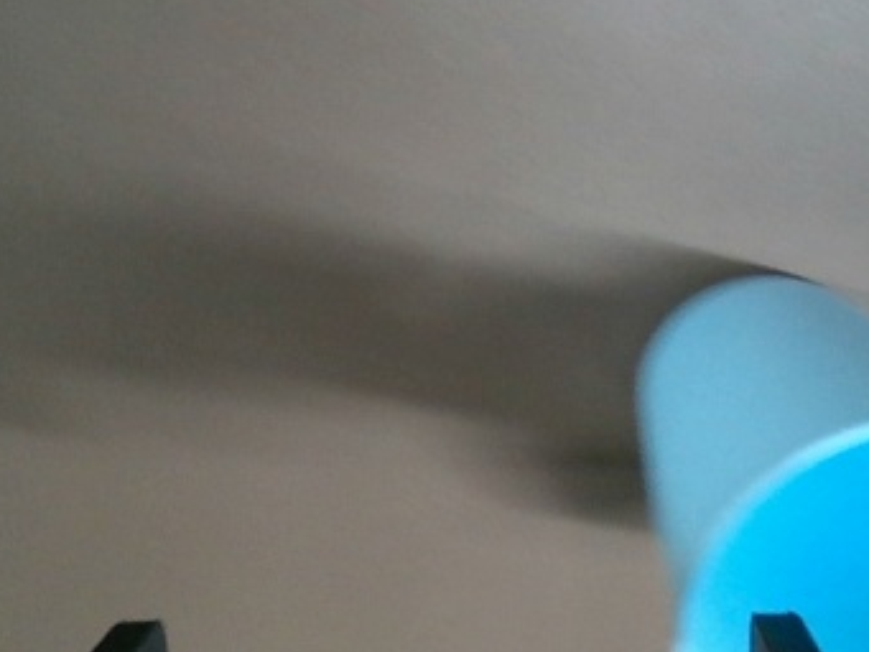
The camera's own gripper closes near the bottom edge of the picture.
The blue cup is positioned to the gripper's right.
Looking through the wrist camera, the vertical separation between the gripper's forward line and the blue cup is 0.006 m up.
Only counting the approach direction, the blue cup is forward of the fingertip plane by 0.055 m.
